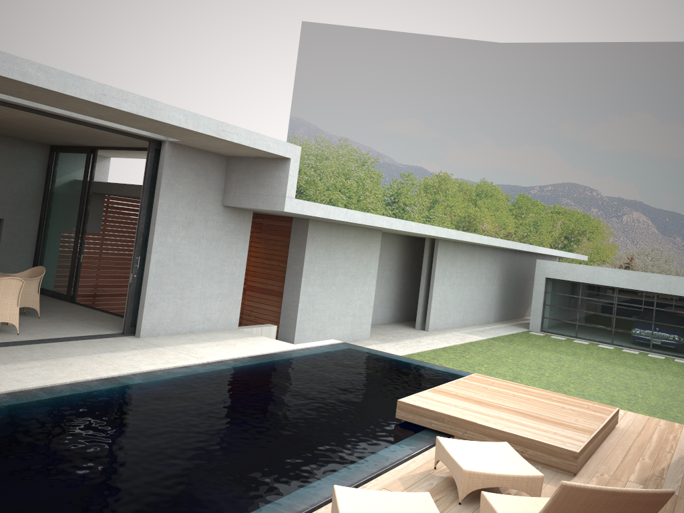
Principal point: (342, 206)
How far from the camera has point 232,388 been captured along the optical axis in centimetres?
740

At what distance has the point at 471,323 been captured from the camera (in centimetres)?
2196

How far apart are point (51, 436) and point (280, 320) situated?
826 cm

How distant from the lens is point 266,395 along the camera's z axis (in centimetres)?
728

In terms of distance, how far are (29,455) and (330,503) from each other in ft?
8.02

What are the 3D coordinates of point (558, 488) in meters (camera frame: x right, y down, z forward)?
(1.23, 1.60, 3.35)

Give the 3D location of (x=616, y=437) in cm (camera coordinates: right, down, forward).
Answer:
(340, 284, 729)

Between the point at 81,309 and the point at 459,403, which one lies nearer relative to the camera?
the point at 459,403

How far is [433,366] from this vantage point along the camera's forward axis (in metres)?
10.3

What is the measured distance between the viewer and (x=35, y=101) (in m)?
7.46

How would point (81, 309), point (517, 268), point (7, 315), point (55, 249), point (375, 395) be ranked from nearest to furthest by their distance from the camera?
1. point (375, 395)
2. point (7, 315)
3. point (81, 309)
4. point (55, 249)
5. point (517, 268)

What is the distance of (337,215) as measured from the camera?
37.6 feet

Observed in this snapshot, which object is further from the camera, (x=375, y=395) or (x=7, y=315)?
(x=7, y=315)

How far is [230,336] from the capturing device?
35.2ft

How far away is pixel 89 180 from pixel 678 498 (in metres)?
11.3

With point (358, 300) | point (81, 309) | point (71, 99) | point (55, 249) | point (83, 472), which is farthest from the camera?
point (358, 300)

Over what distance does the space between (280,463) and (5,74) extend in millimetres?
4801

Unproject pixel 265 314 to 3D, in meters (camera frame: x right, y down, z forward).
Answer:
(-1.87, 2.63, 14.46)

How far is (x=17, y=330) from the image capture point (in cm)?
870

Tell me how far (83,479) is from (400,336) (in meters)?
13.2

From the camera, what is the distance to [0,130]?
37.3 ft

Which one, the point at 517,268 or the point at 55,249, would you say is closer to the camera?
the point at 55,249

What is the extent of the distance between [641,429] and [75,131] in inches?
386
